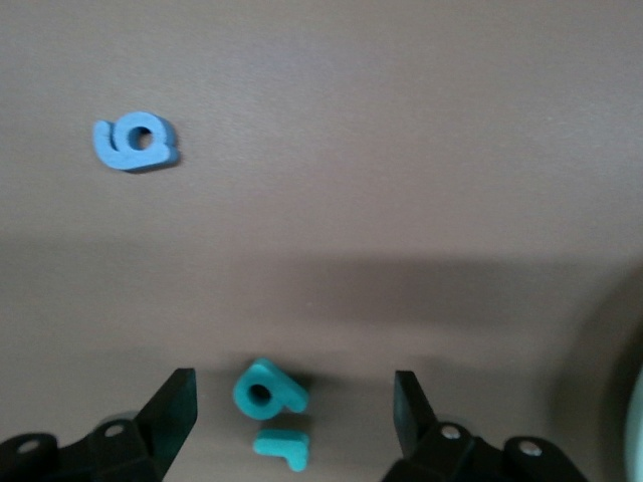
The distance from the camera to the spot at (x=443, y=61) is 6.6 in.
The range from the camera to the spot at (x=550, y=426) is 7.2 in.
In the real scene, the spot at (x=443, y=61) and the spot at (x=462, y=197) are separated by 2.4 in, point to point.
A string stretched from the spot at (x=34, y=239) to the spot at (x=607, y=297) would measure 10.7 in.
In this image, the depth of the spot at (x=607, y=297) is roughly 6.9 in.
The z-distance from the camera to the spot at (x=36, y=140) is 7.1 in.
The camera sees the spot at (x=433, y=71) at a depth of 6.7 in.
